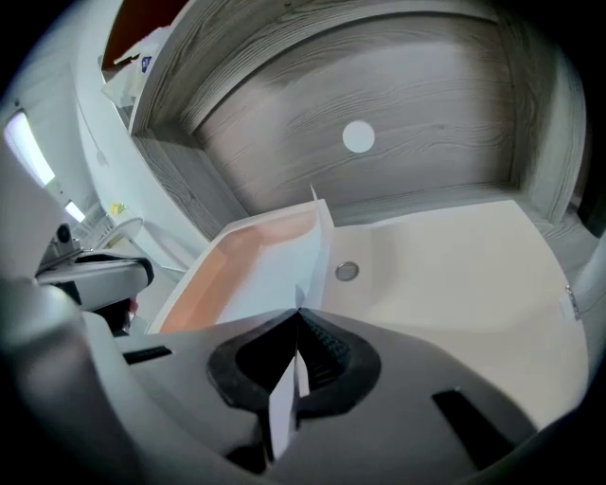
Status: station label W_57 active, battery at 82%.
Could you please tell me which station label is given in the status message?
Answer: The station label given in the status message is W_57.
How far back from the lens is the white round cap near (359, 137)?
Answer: 18.4 centimetres
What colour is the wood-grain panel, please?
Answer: The wood-grain panel is grey.
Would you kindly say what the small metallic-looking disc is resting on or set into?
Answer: The small metallic-looking disc is on the smooth cream surface.
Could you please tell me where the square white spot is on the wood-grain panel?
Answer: The white spot on the wood-grain panel is actually round rather than square, and it is near the middle of the panel.
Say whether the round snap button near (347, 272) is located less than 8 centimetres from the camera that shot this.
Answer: No
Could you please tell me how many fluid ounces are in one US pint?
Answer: There are 16 US fluid ounces in one US pint.
